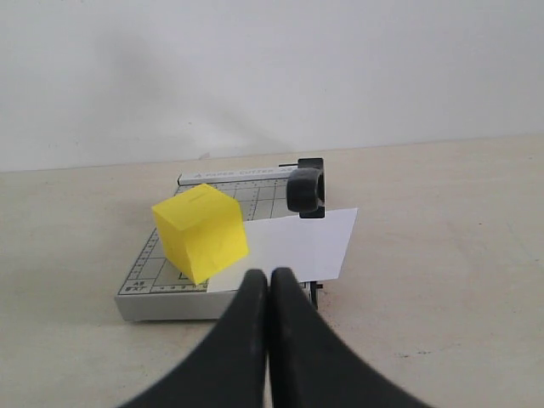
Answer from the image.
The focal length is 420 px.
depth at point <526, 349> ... 32.5cm.
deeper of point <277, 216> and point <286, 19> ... Point <286, 19>.
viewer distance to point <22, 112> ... 72.1cm.
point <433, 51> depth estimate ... 59.2cm.
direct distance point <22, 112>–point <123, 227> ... 33.0cm.
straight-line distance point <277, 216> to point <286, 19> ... 29.6cm.
